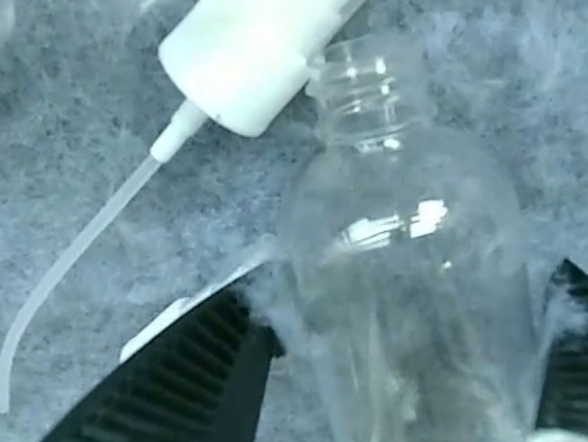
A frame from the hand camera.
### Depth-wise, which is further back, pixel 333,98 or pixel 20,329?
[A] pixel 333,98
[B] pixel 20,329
B

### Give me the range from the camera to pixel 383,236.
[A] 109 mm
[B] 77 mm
A

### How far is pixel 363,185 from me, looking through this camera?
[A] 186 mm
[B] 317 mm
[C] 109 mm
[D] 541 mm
C

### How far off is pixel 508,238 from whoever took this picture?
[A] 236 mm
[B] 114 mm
B

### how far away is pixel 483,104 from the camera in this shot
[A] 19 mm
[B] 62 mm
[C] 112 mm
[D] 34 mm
C

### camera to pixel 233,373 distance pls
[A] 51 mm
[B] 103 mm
B

